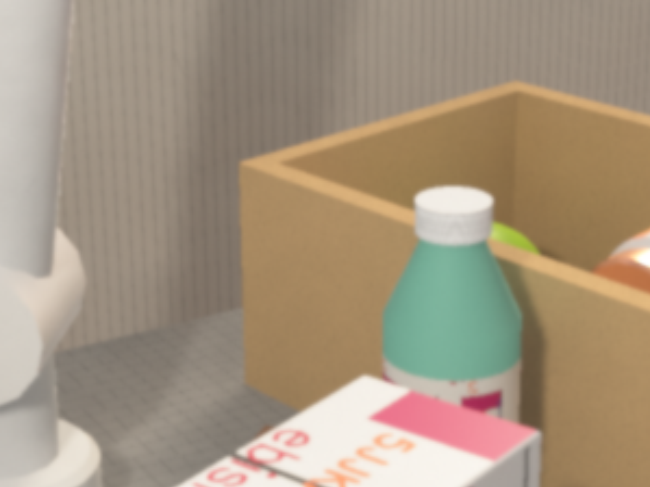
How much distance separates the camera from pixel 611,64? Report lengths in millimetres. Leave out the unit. 1309
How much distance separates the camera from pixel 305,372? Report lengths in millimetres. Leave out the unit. 871
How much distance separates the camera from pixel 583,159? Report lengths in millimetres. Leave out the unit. 953
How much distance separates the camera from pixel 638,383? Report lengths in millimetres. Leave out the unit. 711
